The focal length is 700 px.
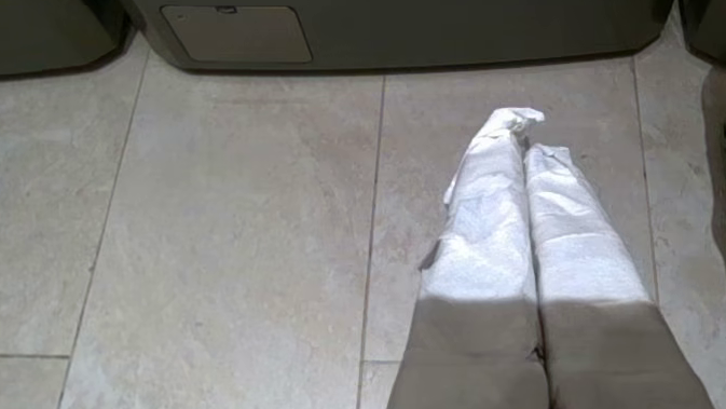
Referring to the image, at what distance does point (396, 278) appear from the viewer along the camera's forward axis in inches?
32.13

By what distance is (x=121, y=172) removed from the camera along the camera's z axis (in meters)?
0.925

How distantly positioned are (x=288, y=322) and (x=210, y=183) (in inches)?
8.21

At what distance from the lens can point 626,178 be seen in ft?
2.688

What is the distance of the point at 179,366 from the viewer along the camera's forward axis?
810 mm

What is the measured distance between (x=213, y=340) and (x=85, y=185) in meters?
0.271

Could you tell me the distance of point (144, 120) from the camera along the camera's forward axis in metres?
0.954

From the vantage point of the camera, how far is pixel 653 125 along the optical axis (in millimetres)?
841

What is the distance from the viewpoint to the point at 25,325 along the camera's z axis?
85.6 cm

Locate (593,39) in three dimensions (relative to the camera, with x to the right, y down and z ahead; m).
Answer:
(0.289, -0.207, 0.846)

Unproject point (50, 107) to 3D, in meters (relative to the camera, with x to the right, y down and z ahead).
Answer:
(-0.406, -0.128, 0.979)

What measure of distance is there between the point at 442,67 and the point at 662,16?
28.7cm

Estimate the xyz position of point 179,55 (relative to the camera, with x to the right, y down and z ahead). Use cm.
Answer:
(-22.9, -19.0, 92.8)

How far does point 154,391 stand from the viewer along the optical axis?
2.633 feet

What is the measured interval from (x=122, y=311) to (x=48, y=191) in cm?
19.6

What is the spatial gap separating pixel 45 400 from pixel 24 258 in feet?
0.582

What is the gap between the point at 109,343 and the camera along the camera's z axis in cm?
83.3

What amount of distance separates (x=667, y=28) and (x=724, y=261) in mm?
334
